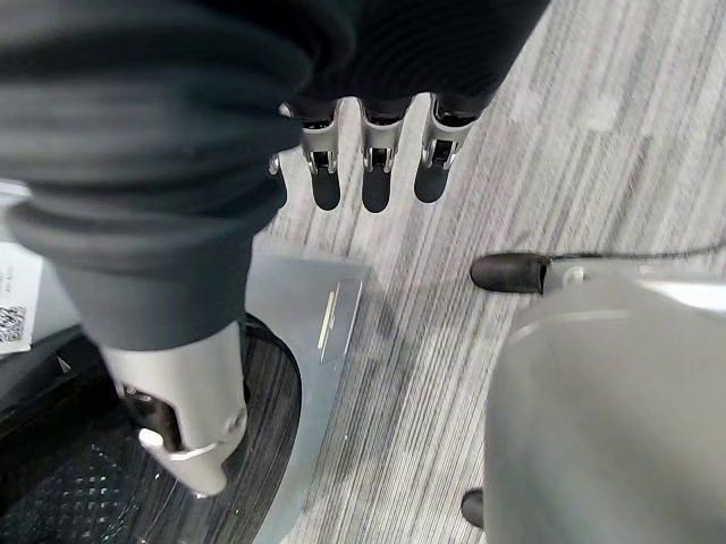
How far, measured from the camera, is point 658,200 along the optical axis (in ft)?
1.64

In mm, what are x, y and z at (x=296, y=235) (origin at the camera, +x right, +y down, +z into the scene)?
(-91, -99, 665)

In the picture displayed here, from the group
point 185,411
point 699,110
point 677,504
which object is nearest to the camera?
point 185,411

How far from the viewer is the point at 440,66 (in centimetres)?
7.7

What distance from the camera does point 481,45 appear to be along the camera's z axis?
73mm

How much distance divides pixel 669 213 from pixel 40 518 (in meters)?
0.75

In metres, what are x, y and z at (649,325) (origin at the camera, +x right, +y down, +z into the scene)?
(0.127, 0.016, 0.149)

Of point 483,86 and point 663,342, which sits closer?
point 483,86

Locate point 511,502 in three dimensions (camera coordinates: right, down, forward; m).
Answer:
(0.067, 0.086, 0.144)

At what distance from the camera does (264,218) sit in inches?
2.60

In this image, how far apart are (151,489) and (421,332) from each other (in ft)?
1.40

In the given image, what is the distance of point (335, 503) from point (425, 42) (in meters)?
0.76

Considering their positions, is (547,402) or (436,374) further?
(436,374)

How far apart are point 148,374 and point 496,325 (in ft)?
1.87

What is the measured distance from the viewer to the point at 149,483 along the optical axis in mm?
297

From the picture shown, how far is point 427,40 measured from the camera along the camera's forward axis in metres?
0.07

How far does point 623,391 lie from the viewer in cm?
13.2

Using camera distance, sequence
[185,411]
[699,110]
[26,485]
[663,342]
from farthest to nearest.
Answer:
[699,110] > [26,485] > [663,342] > [185,411]

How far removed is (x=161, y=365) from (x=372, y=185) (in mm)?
137

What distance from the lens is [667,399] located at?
12.2 cm

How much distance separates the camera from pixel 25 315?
0.660 ft

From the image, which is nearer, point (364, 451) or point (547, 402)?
point (547, 402)

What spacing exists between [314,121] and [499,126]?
51.8cm
